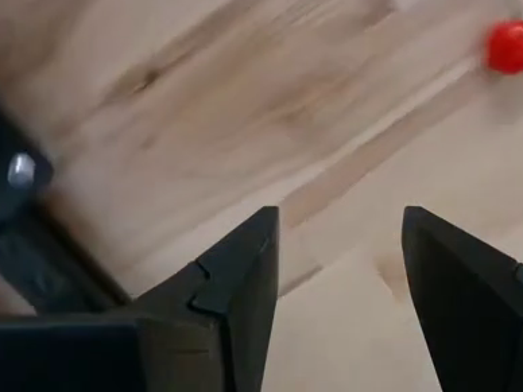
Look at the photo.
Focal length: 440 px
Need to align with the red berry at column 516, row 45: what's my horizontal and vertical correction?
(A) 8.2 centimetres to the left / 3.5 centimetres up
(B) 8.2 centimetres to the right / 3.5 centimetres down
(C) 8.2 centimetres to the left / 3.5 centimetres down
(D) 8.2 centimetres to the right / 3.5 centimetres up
D
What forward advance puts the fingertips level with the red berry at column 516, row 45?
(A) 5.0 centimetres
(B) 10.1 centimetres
B
